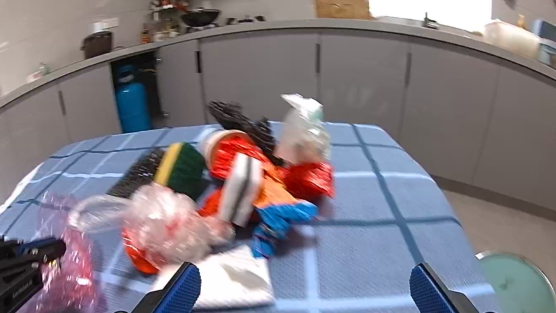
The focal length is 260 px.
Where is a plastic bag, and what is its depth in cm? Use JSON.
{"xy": [304, 139], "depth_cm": 25.1}
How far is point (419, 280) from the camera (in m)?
0.099
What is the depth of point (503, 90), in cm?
82.8
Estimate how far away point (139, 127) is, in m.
1.657
